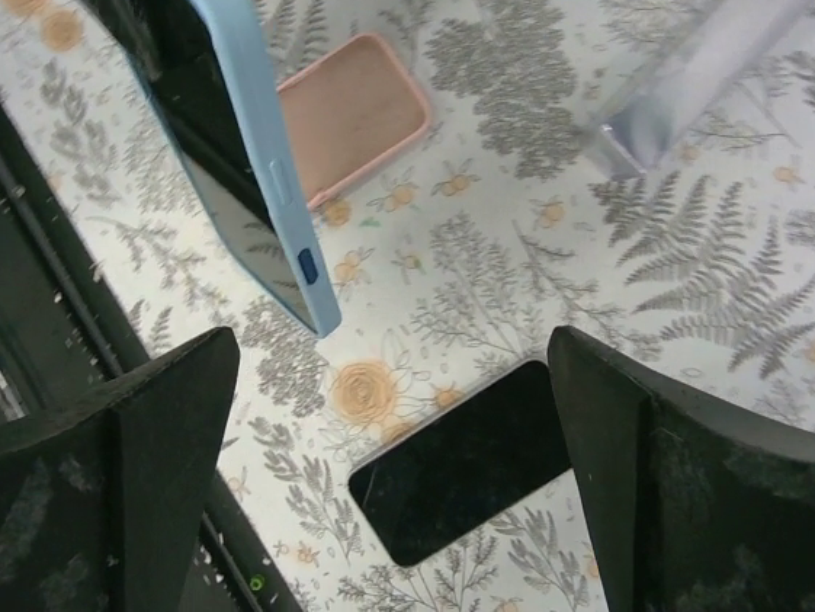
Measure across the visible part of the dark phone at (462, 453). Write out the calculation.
Real size ≈ 6.9 cm
Endpoints: (439, 416), (499, 512)
Size in the image = √((499 − 439)² + (512 − 416)²) = 113 px
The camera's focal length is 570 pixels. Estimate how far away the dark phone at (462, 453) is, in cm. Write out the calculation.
Distance from the camera = focal length × real size ÷ size in the image = 570 × 6.9 ÷ 113 = 34.8 cm
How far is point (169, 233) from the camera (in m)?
0.374
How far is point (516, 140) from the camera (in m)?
0.356
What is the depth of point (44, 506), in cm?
7.0
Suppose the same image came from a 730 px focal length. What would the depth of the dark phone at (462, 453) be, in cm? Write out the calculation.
Distance from the camera = focal length × real size ÷ size in the image = 730 × 6.9 ÷ 113 = 44.6 cm
